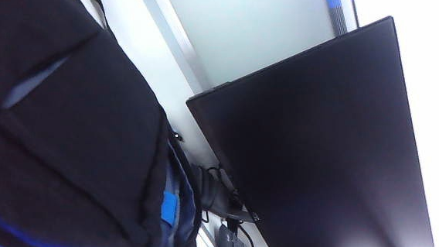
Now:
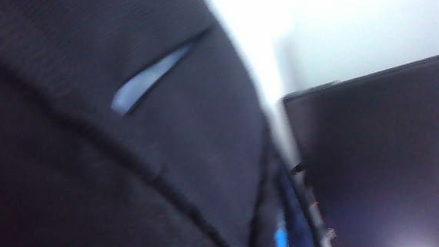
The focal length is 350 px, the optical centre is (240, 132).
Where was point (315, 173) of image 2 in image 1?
[231, 164]
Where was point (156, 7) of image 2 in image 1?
[36, 25]
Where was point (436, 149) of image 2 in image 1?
[320, 130]
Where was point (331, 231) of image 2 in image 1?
[254, 214]
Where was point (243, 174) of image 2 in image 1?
[125, 143]
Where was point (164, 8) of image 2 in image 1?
[43, 26]
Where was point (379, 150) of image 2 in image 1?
[277, 137]
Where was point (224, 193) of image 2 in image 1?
[103, 152]
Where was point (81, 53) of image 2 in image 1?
out of view
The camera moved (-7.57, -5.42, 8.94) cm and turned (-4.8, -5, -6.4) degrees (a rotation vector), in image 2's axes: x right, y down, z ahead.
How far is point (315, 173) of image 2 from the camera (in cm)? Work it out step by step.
Same point in image 1: (231, 164)
Lens distortion: small
With the camera's turn undone = (231, 164) rotated by (4.8, 5, 6.4) degrees = (260, 135)
Disparity in x = 260 − 315 = -55 px
Pixels from centre = 260 − 240 = 20 px
Depth = (focal length × move right − pixels from centre × move ahead) / disparity = (350 × (-7.57) − 20 × 8.94) / (-55) = (-2649.5 − 178.8) / (-55) = -2828.3 / (-55) = 51.4 cm
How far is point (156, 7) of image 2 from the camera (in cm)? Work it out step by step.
Same point in image 1: (36, 25)
Lens distortion: small
With the camera's turn undone = (36, 25) rotated by (4.8, 5, 6.4) degrees = (84, -23)
Disparity in x = 84 − 156 = -72 px
Pixels from centre = 84 − 240 = -156 px
Depth = (focal length × move right − pixels from centre × move ahead) / disparity = (350 × (-7.57) − (-156) × 8.94) / (-72) = (-2649.5 − (-1394.64)) / (-72) = -1254.86 / (-72) = 17.4 cm
